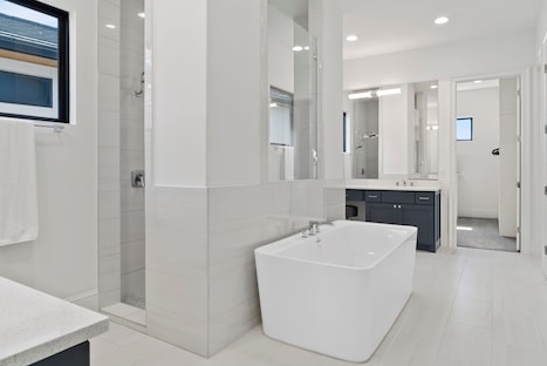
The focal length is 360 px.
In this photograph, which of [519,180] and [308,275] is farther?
[519,180]

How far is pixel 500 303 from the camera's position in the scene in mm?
2901

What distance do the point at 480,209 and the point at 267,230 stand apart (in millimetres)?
6426

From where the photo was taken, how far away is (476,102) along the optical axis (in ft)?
24.1

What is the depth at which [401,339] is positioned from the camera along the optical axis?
231cm

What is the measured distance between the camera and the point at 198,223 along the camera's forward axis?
214 centimetres

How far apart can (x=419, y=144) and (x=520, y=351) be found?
11.4 ft

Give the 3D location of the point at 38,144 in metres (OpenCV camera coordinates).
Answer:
(-1.55, -0.25, 2.40)

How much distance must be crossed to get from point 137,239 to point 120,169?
25.4 inches

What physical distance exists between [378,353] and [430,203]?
9.07 feet

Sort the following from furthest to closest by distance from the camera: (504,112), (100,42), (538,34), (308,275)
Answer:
(504,112)
(538,34)
(100,42)
(308,275)

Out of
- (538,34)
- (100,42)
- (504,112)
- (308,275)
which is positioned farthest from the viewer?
(504,112)

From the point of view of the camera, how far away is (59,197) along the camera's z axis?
2.53 metres

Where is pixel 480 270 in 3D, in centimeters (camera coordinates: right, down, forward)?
(221, 92, 381)

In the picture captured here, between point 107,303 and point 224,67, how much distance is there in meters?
2.01

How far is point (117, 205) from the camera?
291 cm

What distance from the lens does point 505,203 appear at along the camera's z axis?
5584 mm

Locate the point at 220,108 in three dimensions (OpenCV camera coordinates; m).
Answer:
(-0.33, -0.46, 2.23)

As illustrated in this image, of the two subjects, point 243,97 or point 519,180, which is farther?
point 519,180

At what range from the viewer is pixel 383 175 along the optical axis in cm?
531

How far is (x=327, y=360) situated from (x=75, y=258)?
1879mm

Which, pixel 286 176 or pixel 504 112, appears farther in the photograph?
pixel 504 112

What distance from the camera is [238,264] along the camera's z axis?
2.35 m
